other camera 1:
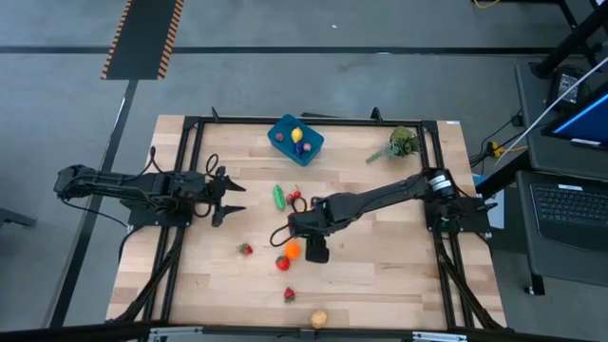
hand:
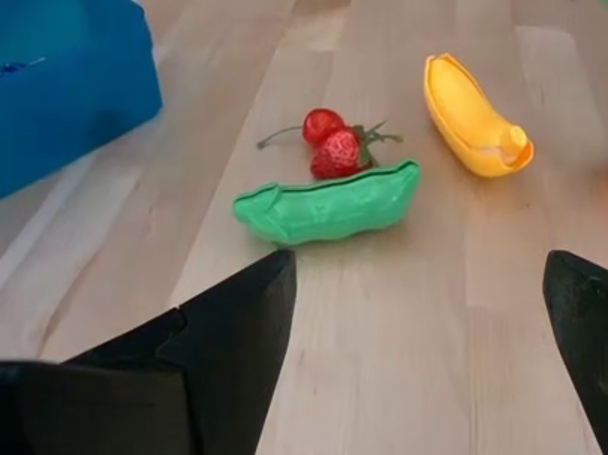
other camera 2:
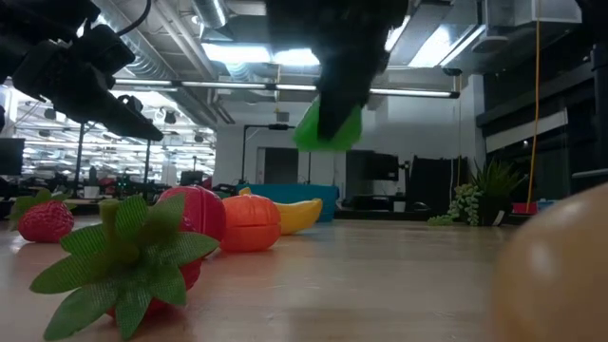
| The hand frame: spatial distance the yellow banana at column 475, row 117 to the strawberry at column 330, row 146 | 8.1 cm |
